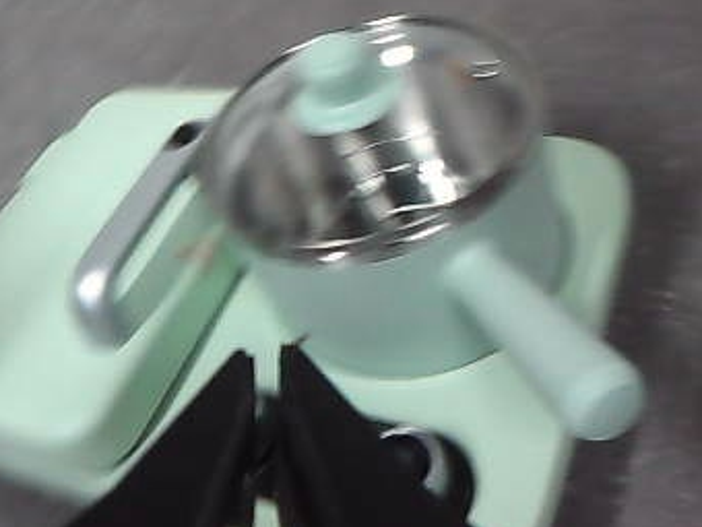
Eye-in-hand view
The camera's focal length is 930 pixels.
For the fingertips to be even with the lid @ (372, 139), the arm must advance 0.285 m.
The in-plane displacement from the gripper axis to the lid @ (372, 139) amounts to 0.049 m right and 0.071 m down.
